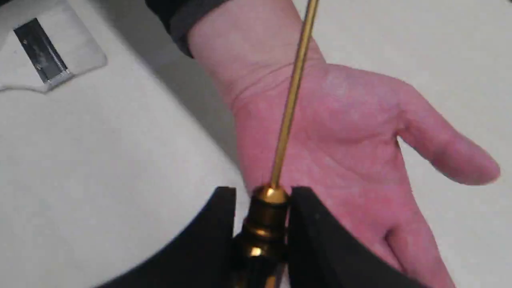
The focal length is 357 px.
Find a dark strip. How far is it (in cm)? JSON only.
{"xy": [40, 49], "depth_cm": 38.9}
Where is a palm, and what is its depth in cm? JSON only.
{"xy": [340, 132], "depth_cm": 17.3}
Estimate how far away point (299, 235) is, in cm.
8.5
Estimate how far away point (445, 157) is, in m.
0.170
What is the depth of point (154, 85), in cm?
37.3
